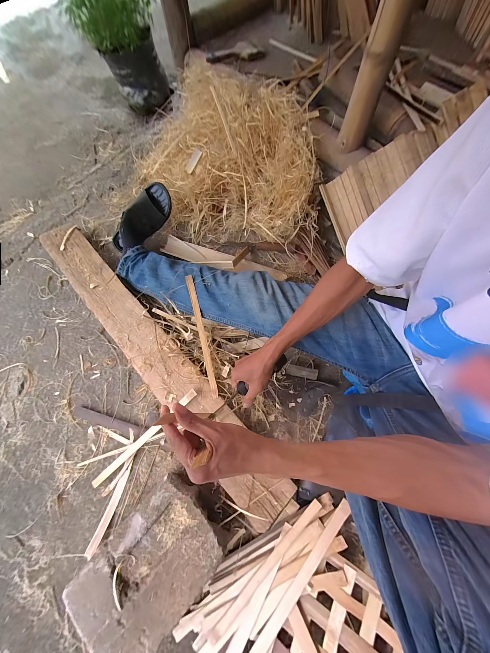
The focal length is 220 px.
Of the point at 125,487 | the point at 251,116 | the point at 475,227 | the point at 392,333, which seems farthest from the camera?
the point at 251,116

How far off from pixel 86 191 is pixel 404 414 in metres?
1.225

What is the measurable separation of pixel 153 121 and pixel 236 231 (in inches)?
29.07

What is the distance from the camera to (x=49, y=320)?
71.2cm

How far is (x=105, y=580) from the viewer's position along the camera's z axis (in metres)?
0.428

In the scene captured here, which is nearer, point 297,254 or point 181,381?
point 181,381

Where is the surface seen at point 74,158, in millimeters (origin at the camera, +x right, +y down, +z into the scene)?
(-784, -776, 1003)

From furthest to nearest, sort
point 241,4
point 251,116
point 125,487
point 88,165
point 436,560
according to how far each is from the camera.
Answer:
point 88,165 → point 241,4 → point 251,116 → point 125,487 → point 436,560

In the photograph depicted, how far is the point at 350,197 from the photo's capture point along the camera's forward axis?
1.923 ft

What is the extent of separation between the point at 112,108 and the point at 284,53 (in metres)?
0.863

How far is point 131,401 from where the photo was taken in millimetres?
629

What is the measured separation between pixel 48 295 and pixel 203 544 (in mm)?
846

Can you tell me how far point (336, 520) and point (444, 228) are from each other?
23.54 inches

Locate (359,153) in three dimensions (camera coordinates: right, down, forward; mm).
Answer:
(334, -505, 635)

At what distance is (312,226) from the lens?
2.211ft

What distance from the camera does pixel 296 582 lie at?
1.514 ft

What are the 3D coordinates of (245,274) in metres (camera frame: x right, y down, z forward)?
(0.002, -0.130, 0.543)

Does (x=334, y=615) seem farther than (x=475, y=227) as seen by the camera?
Yes

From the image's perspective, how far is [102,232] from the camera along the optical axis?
80.8 cm

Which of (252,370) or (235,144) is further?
(235,144)

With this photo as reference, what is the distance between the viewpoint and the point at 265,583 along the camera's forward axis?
1.538 feet

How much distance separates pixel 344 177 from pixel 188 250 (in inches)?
19.93

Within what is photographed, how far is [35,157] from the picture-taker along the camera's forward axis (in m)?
1.028
